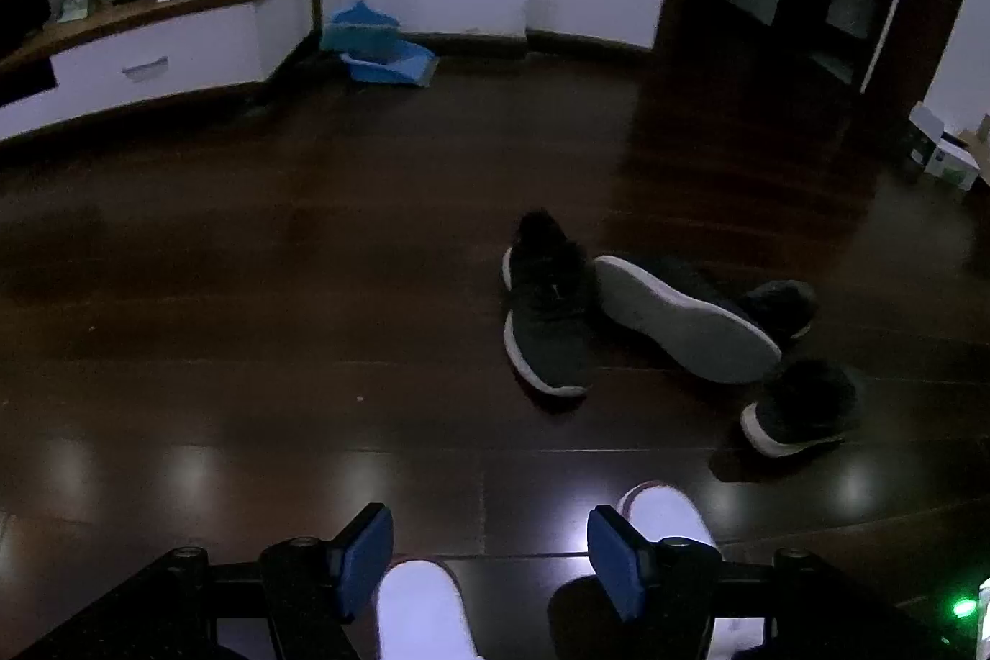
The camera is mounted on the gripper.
<question>Viewing this image upside down (turned, not mirrored), which side of the dark sneaker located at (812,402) is the black shoe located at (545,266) on, right or left?
1: left
2: right</question>
<answer>2</answer>
<question>Would choosing the black shoe be an error if the request was for whichever of the black shoe and the dark sneaker is further left in the image?
1: no
2: yes</question>
<answer>1</answer>
